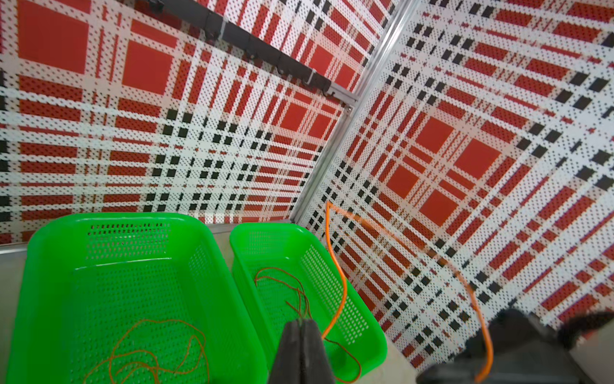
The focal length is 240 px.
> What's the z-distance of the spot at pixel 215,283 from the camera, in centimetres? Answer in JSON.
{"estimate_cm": 46.1}
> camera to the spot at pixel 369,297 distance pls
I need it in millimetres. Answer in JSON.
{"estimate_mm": 787}
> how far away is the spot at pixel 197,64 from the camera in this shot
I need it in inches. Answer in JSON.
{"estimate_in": 18.1}
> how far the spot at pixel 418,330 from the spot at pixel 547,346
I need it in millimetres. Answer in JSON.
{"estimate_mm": 649}
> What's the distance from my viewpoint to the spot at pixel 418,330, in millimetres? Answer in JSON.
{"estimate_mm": 695}
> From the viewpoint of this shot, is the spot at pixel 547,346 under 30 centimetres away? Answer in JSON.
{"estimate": true}
